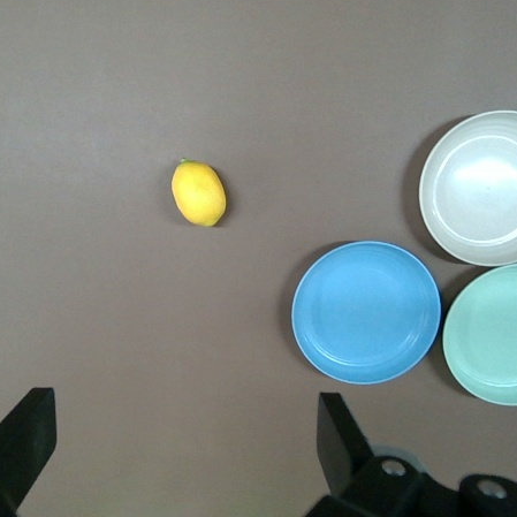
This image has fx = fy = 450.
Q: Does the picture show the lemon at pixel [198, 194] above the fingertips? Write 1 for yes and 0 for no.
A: 1
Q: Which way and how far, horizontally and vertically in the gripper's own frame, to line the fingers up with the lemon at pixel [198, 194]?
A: 1.1 centimetres to the left, 9.1 centimetres up
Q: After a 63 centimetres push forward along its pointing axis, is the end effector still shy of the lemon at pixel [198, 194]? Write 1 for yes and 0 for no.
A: 0
